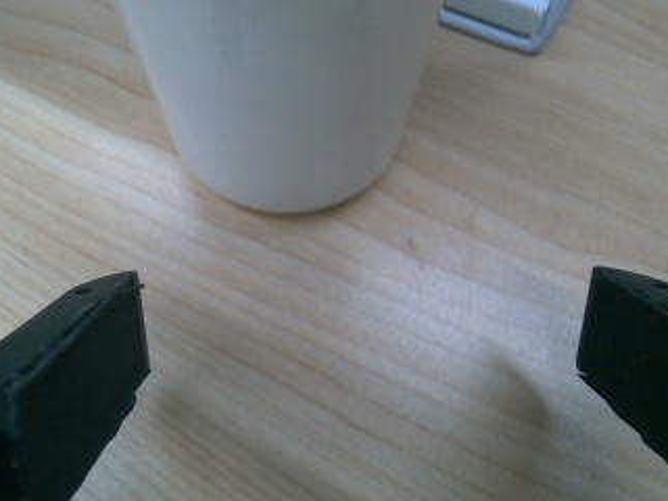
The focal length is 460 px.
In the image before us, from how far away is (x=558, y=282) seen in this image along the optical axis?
0.121m

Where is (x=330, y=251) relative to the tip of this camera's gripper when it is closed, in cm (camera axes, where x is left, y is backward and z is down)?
(0.7, -0.9, -0.6)

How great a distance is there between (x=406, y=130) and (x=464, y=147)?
0.018m

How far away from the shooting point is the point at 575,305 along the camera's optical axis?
0.119 metres

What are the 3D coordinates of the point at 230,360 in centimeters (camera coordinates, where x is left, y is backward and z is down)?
(2.4, -10.7, 2.6)

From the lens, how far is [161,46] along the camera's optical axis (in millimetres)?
73

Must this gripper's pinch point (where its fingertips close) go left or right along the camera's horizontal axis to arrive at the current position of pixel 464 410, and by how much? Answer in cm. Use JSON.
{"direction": "right", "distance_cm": 2.4}

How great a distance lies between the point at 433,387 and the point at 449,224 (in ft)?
0.148

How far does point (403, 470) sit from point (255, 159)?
7.4cm

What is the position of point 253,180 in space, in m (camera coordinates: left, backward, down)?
(0.019, -0.106, -0.016)

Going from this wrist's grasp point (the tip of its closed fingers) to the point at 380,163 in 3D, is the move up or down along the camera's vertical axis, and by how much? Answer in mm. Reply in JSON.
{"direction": "up", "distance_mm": 30}

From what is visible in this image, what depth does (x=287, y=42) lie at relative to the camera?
0.222 feet

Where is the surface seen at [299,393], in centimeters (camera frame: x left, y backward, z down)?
(0.8, -10.5, 3.3)

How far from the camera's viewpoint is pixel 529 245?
4.95 inches

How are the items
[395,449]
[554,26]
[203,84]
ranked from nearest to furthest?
1. [203,84]
2. [395,449]
3. [554,26]

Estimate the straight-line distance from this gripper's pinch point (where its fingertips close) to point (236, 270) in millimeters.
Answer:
32

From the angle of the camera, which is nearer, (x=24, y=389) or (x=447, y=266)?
(x=24, y=389)

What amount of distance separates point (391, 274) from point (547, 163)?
0.063m

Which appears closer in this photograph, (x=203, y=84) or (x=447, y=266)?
(x=203, y=84)

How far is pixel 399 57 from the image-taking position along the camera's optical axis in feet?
0.267

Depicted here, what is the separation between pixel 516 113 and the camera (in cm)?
14.7

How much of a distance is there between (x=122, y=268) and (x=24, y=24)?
103mm

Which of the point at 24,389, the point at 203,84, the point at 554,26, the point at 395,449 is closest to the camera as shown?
the point at 24,389

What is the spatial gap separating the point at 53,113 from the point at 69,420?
11.1 centimetres

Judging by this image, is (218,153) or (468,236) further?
(468,236)

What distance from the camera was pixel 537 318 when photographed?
116 mm

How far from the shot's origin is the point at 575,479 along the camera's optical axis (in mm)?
100
